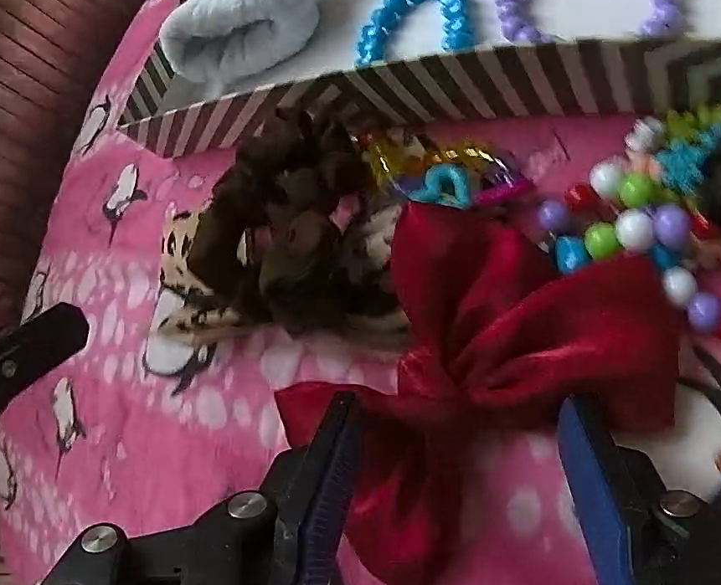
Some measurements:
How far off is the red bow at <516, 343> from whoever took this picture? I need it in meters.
0.114
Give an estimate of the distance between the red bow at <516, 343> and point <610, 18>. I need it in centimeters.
11.8
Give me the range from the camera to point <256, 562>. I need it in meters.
0.071
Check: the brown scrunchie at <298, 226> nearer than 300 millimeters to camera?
Yes.
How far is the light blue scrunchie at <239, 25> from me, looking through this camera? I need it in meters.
0.207
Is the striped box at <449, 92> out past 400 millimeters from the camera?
No.
